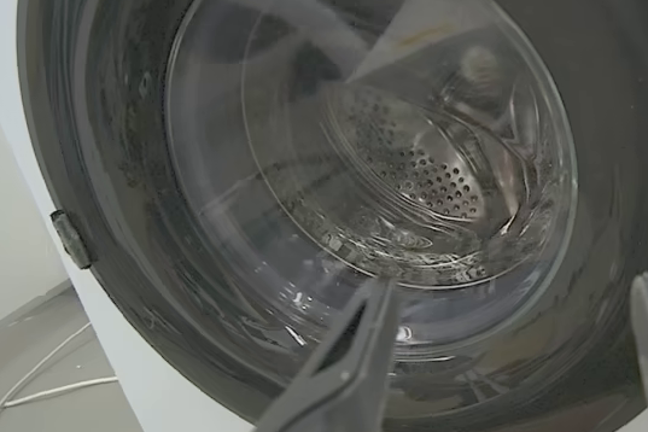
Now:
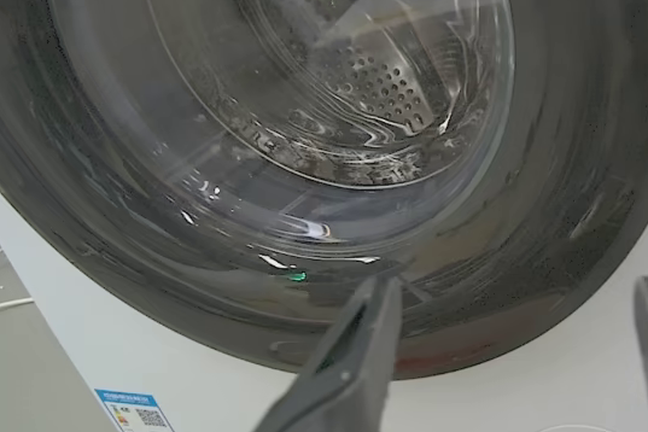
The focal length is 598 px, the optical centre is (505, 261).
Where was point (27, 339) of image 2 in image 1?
[100, 419]
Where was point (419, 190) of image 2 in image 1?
[487, 290]
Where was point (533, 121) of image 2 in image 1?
[596, 236]
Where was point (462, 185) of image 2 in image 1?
[527, 291]
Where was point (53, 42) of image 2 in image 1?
[167, 166]
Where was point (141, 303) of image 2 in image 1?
[225, 397]
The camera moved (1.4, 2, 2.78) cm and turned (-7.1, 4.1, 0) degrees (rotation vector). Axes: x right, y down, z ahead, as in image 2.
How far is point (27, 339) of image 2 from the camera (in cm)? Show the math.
In image 1: (100, 419)
Lens distortion: too large to triangulate
Depth ≈ 95.6 cm
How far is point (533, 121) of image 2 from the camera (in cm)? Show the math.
In image 1: (596, 236)
Lens distortion: small
Without the rotation = (596, 236) rotated by (7.1, -4.1, 0) degrees = (553, 161)
Shift in y = 161 - 121 = 40 px
Pixels from centre = 161 - 261 = -100 px
Depth = (focal length × move down - pixels from centre × move ahead) / shift = (598 × 2 - (-100) × 2.78) / 40 = (1196 - (-278)) / 40 = 1474 / 40 = 36.9 cm
